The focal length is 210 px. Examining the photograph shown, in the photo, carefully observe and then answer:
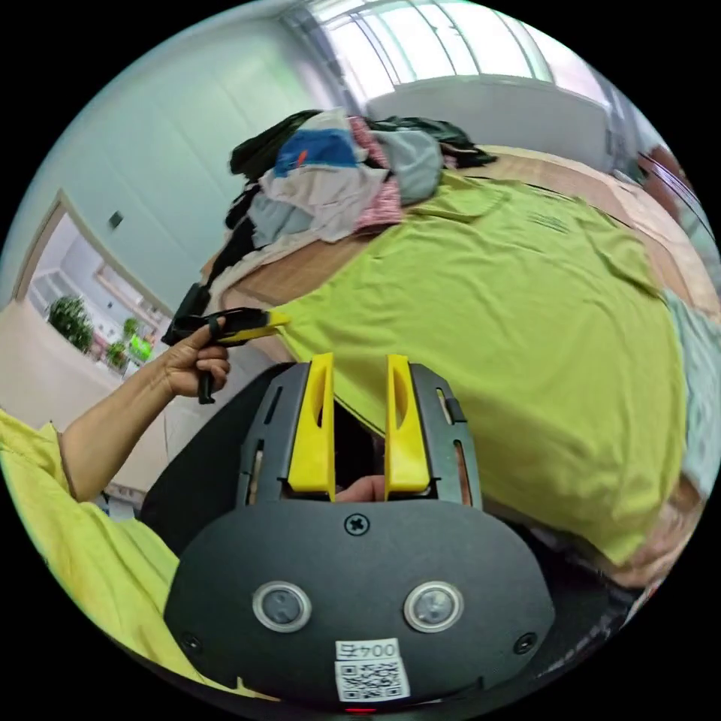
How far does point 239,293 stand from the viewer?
62.5 cm

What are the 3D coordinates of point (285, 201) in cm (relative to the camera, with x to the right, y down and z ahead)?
(-26.6, -58.9, 59.4)

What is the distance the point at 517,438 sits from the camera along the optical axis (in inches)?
7.09

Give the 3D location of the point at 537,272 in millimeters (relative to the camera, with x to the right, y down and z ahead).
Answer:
(309, -161, 263)

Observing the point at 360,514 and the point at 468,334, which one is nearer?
the point at 360,514

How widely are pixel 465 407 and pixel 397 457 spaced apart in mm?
186

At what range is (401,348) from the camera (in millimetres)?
283

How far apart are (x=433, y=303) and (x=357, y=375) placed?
16.3 cm

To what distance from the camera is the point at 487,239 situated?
0.343 metres

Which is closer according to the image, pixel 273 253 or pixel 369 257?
pixel 369 257

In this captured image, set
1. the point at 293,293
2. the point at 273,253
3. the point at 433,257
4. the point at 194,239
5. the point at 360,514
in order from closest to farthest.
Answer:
the point at 360,514 < the point at 433,257 < the point at 293,293 < the point at 273,253 < the point at 194,239

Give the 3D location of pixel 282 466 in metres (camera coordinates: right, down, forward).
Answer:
(-0.026, 0.034, 0.064)

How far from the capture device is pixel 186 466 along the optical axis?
0.238 metres

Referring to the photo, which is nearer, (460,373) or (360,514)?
(360,514)

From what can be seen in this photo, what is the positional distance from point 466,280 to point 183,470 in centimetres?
55.0

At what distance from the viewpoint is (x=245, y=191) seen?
68.4 centimetres

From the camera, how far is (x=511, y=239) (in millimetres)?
321

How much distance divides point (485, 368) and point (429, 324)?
0.339 ft

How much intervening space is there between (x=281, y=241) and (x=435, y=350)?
682 millimetres

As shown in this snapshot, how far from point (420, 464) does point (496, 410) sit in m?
0.187

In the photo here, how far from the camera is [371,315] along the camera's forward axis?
1.104 ft

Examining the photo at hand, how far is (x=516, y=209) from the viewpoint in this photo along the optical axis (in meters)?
0.368

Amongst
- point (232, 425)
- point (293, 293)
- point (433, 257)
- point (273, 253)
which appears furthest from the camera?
point (273, 253)
